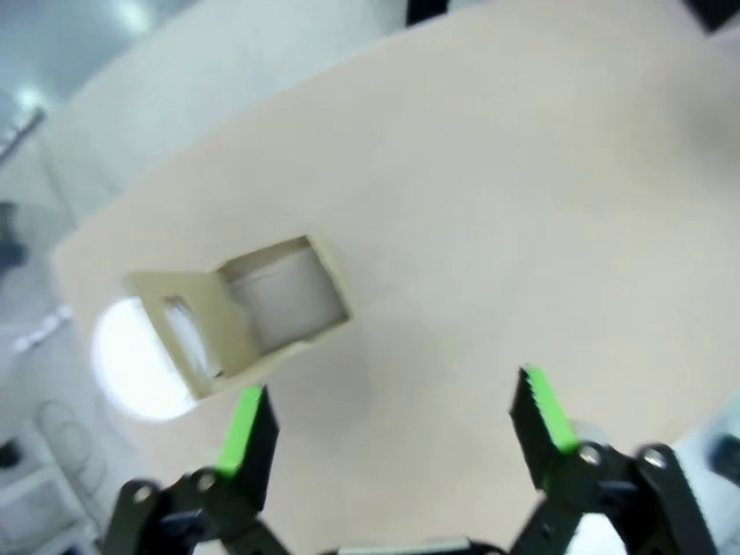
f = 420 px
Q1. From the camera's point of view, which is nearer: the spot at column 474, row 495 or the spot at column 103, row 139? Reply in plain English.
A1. In the depth comparison of the spot at column 474, row 495 and the spot at column 103, row 139, the closer one is the spot at column 474, row 495.

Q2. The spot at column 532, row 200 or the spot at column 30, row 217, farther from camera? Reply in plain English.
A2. Measured from the camera, the farther of the spot at column 532, row 200 and the spot at column 30, row 217 is the spot at column 30, row 217.

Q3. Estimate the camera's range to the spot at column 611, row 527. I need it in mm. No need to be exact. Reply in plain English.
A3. Along the camera's viewing axis, the spot at column 611, row 527 is 556 mm out.

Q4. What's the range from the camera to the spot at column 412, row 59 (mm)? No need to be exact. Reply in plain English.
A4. The distance between the lens and the spot at column 412, row 59 is 432 mm.

